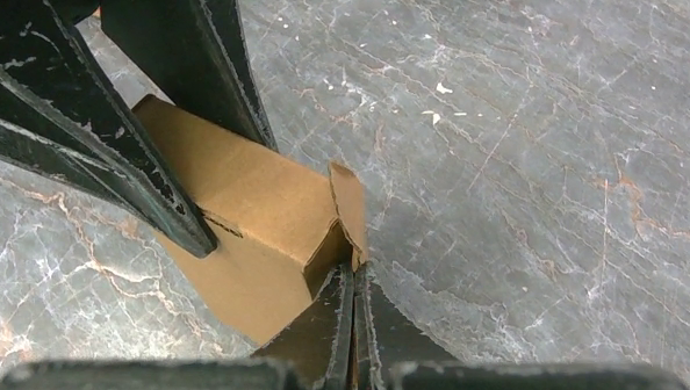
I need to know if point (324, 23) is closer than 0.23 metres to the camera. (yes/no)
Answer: No
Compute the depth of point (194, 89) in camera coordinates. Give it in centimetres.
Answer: Roughly 15.9 centimetres
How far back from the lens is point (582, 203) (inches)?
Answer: Roughly 12.1 inches
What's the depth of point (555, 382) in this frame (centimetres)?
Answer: Roughly 3.2 centimetres
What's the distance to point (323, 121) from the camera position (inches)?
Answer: Roughly 12.7 inches
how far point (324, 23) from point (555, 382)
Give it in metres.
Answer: Roughly 0.354 metres
